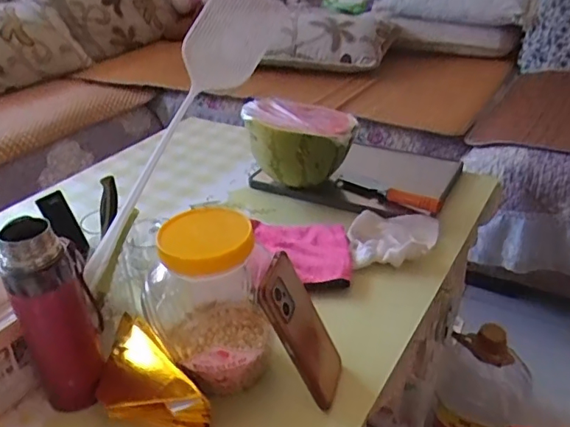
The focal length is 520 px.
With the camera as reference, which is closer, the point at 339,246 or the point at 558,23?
the point at 339,246

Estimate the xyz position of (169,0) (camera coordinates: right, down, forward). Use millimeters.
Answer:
(-529, -979, 2395)

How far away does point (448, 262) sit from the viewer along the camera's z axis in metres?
0.751

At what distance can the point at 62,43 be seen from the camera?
1.917 metres

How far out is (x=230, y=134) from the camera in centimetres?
115.2

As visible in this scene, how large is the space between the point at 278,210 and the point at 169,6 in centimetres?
180.0

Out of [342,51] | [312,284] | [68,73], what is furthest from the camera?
[68,73]

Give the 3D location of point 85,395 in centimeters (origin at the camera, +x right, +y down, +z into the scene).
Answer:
(-21.7, 19.8, 56.8)

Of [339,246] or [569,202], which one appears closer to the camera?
[339,246]

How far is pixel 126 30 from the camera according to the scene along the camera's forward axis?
2087mm

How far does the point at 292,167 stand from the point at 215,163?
272 mm

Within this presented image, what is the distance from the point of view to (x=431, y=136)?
1264mm

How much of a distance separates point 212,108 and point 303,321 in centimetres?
125.8

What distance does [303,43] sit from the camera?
159.8 cm

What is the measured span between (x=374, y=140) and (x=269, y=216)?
1.927 ft

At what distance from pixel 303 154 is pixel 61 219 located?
1.209ft

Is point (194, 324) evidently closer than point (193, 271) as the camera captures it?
No

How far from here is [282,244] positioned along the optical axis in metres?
0.780

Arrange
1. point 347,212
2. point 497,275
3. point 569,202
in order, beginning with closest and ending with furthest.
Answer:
point 347,212 → point 569,202 → point 497,275

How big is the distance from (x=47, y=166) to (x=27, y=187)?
0.128 metres

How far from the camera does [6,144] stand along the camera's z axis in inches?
55.02

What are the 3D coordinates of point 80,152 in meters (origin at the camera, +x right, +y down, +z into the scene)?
(-0.610, -0.184, 1.557)

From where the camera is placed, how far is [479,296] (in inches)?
55.94
